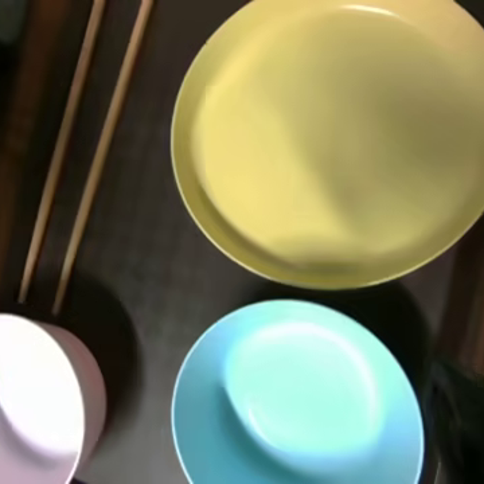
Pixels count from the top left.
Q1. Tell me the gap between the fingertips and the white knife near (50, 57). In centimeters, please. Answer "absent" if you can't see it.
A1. absent

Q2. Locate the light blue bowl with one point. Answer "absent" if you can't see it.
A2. (299, 395)

